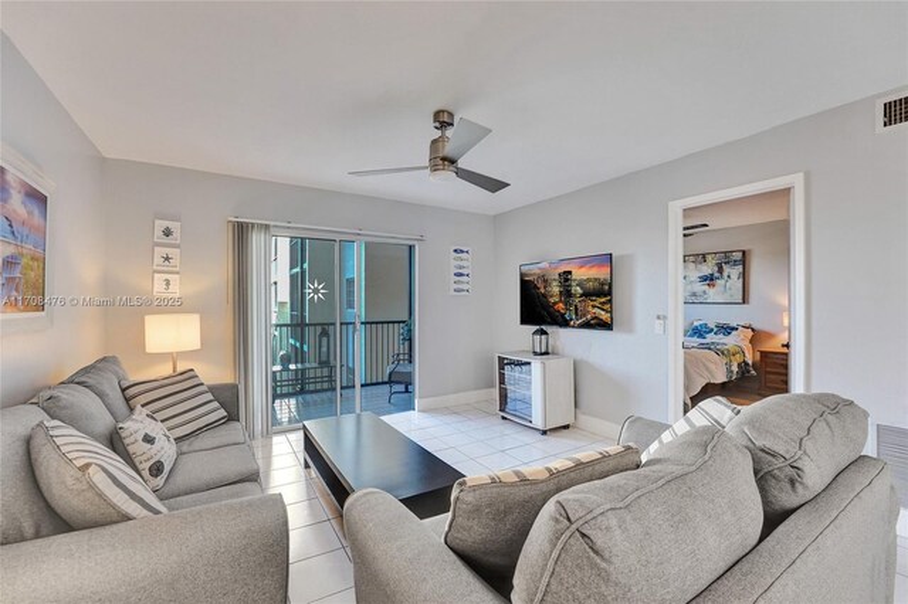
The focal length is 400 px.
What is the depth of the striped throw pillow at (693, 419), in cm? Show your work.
Opposite edges: (641, 453), (741, 409)
Actual size ≈ 40.7 cm
Size in pixels = √((741 - 641)² + (453 - 409)²) = 109 px
Distance = focal length × actual size / size in pixels = 400 × 40.7 / 109 = 149.4 cm
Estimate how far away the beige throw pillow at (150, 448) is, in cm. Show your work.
Opposite edges: (118, 423), (164, 484)
Actual size ≈ 35.2 cm
Size in pixels = √((164 - 118)² + (484 - 423)²) = 76 px
Distance = focal length × actual size / size in pixels = 400 × 35.2 / 76 = 185.3 cm
